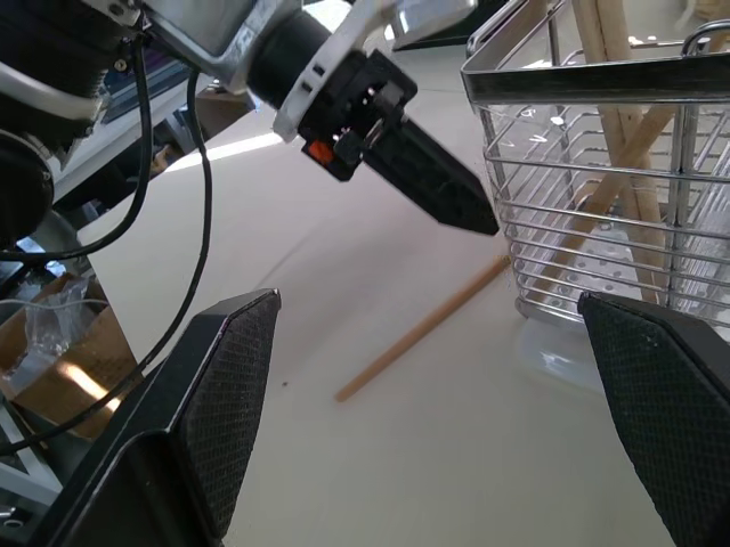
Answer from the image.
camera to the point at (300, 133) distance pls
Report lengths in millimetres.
approximately 221 millimetres
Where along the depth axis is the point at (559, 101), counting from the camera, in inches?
approximately 5.2 inches
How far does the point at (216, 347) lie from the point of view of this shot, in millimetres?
approximately 69 millimetres
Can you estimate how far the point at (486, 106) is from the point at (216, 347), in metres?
approximately 0.127 metres
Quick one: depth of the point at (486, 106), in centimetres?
approximately 15.4 centimetres
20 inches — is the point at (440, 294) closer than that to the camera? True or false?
true
